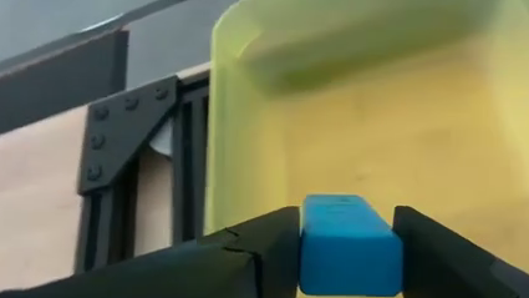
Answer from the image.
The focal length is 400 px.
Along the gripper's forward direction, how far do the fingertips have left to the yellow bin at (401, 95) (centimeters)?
12.0 centimeters.
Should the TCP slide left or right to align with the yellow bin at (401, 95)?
Right.
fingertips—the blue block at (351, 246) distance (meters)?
0.021 meters.
